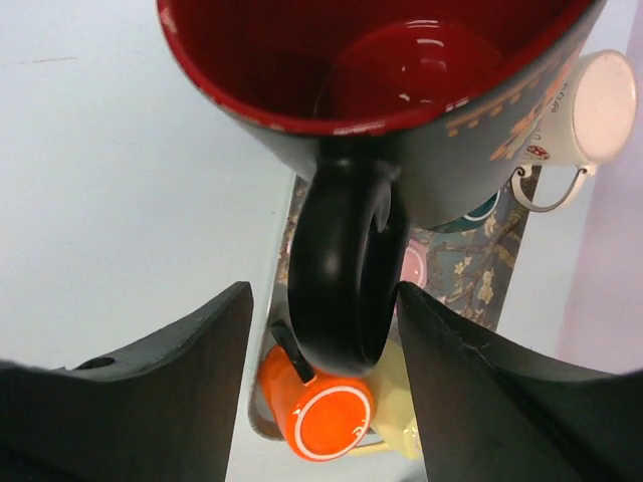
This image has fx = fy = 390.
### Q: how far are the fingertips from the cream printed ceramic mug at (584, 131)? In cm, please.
Roughly 33.2 cm.

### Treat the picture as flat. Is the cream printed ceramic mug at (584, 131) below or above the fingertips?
Above.

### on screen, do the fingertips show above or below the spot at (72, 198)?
Below.

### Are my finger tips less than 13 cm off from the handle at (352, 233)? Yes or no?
Yes

